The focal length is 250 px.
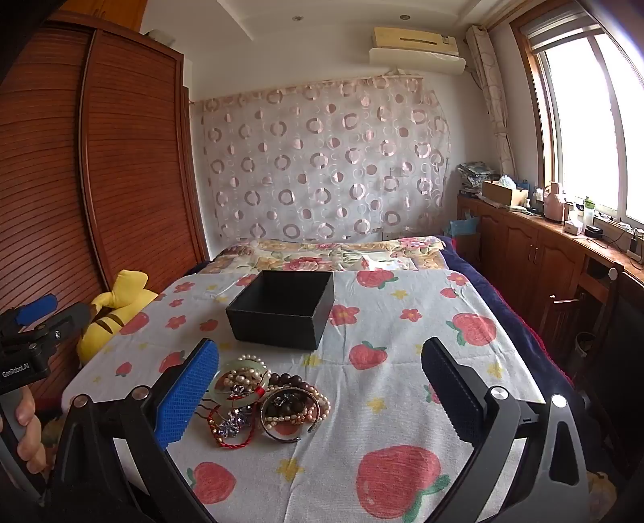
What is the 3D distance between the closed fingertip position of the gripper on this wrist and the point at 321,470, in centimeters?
14.2

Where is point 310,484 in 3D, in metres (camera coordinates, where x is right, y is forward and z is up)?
(-0.009, 0.153, -0.181)

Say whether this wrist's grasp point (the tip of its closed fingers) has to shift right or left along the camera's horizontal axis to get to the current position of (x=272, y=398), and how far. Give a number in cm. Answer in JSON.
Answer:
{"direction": "left", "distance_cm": 5.1}

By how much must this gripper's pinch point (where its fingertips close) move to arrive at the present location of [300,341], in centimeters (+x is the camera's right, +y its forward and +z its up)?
(-2.9, 18.6, -5.5)

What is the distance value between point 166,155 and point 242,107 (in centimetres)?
117.8

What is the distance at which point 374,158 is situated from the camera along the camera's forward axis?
1.942 metres

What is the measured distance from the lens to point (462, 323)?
0.327 metres

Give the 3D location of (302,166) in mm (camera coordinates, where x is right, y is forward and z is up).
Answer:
(-159, 2024, 918)

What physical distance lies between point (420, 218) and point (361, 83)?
134.1 centimetres

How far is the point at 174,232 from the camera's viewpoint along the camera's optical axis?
1164 millimetres

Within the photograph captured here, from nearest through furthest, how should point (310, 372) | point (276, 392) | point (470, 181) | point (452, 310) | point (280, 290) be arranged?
point (276, 392) → point (310, 372) → point (452, 310) → point (280, 290) → point (470, 181)

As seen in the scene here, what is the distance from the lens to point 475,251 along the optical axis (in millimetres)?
1682

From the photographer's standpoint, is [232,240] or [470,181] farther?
[232,240]

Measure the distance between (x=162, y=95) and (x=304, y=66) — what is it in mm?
1379

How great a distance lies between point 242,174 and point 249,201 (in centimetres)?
26.8

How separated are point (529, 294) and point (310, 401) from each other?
1488mm

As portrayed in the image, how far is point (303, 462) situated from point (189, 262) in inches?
54.35

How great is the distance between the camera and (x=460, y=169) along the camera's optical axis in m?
1.860

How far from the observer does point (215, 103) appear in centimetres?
179.1

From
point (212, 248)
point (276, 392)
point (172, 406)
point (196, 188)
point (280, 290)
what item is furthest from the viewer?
point (212, 248)

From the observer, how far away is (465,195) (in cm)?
189.5

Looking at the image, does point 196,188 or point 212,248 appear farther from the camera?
point 212,248

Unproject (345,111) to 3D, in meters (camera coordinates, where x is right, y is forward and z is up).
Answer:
(0.213, 1.791, 1.376)

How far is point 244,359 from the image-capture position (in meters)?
0.281

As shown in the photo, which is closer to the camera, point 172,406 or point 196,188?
point 172,406

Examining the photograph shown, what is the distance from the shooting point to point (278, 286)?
1.393 feet

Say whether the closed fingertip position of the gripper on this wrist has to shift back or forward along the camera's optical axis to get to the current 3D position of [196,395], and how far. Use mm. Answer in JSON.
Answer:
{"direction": "back", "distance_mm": 51}
